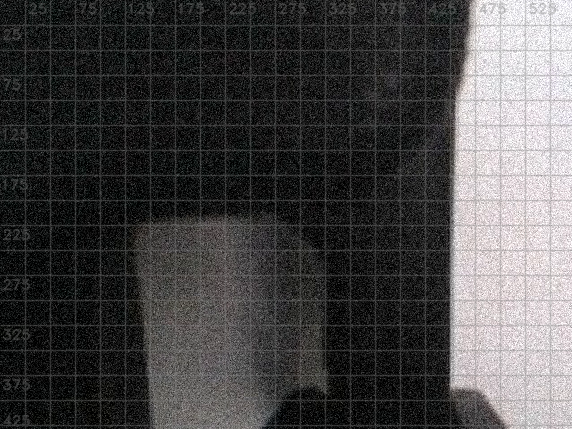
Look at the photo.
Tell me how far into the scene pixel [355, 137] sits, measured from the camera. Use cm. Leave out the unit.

7.6

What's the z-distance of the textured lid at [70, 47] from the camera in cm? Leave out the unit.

7.4

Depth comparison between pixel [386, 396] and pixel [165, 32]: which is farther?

pixel [386, 396]

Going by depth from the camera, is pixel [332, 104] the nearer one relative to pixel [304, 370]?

Yes.

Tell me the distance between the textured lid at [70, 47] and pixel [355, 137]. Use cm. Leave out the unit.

2.4

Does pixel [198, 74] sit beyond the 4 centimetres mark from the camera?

Yes.

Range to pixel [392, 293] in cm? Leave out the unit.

9.3

